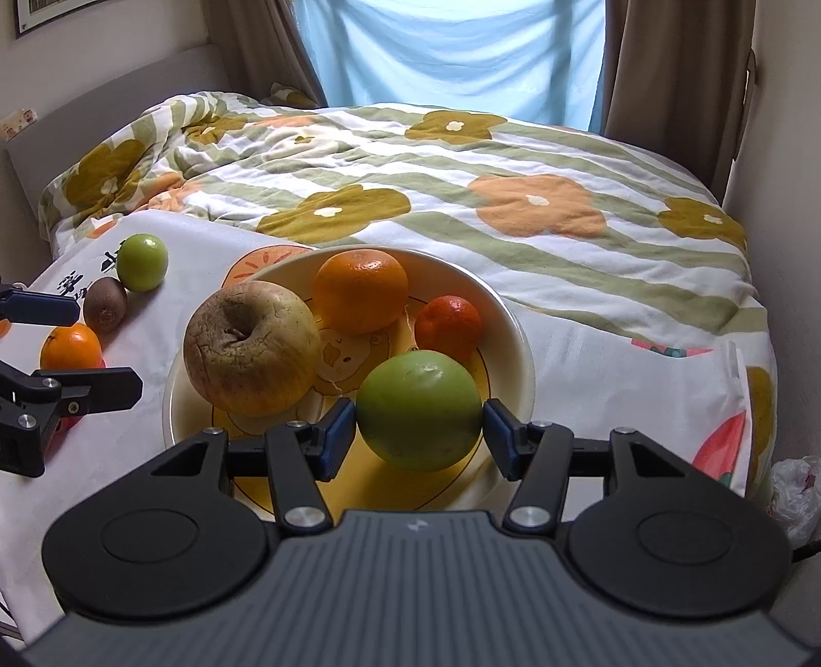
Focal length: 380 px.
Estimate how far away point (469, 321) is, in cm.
20.5
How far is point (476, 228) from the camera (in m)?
0.655
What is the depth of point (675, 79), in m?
0.835
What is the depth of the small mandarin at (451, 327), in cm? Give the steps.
Physical size ~ 3.9 cm
Endpoints: (417, 314), (481, 338)
Size in the image = sqrt((481 - 417)**2 + (338 - 314)**2) = 68 px
Distance from the camera = focal length * physical size / size in the image = 380 * 3.9 / 68 = 21.8 cm
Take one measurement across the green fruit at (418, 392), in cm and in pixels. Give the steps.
Physical size ~ 4.5 cm
Endpoints: (418, 350), (418, 471)
Size in the image = 471 - 350 = 121 px
